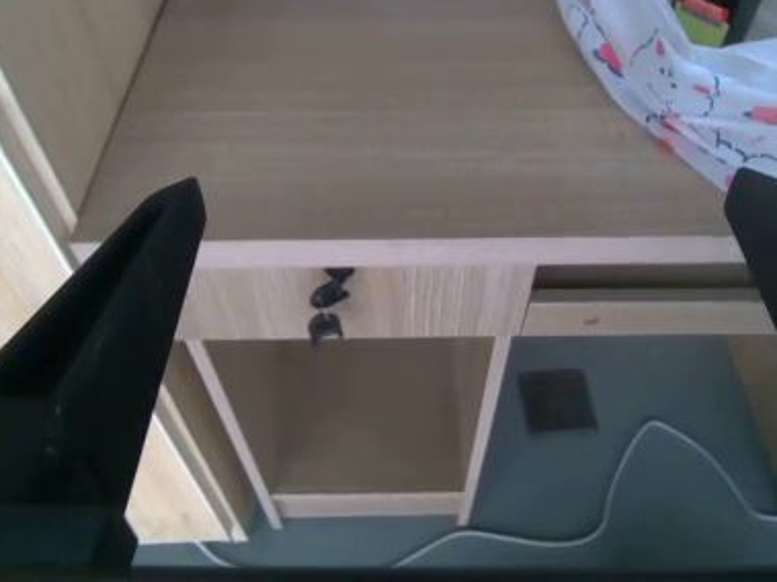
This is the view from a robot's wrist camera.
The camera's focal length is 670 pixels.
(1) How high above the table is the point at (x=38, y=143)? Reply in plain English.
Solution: Relative to the table, the height of the point at (x=38, y=143) is 6.7 cm.
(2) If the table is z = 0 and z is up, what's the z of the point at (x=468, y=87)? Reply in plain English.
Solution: Relative to the table, the height of the point at (x=468, y=87) is 0.0 cm.
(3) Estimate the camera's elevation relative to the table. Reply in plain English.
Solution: The camera is 35.2 cm above the table.
